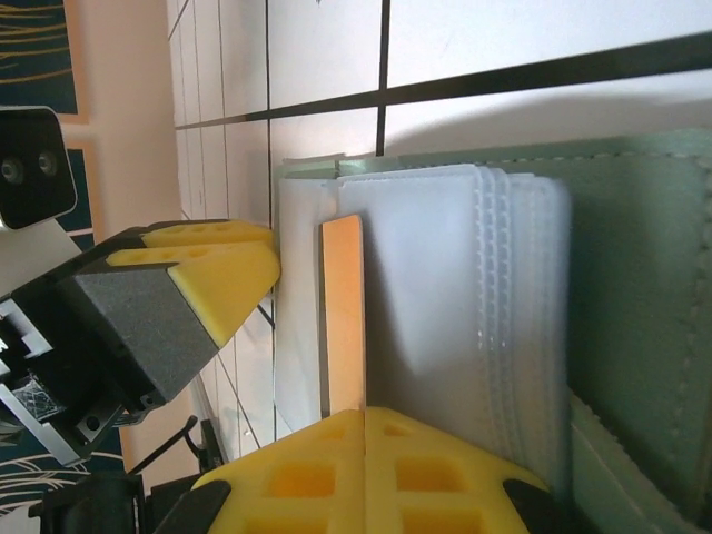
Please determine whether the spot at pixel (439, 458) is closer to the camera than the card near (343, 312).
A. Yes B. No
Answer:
A. Yes
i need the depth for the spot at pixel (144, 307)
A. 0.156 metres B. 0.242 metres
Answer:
A. 0.156 metres
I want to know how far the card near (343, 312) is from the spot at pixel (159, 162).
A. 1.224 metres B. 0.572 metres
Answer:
B. 0.572 metres
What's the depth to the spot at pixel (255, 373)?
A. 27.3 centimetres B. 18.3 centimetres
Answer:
A. 27.3 centimetres
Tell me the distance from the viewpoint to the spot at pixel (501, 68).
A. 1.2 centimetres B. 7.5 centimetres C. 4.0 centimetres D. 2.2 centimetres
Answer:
B. 7.5 centimetres
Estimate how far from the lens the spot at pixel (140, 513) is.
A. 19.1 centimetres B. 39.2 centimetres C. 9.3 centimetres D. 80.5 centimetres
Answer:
B. 39.2 centimetres
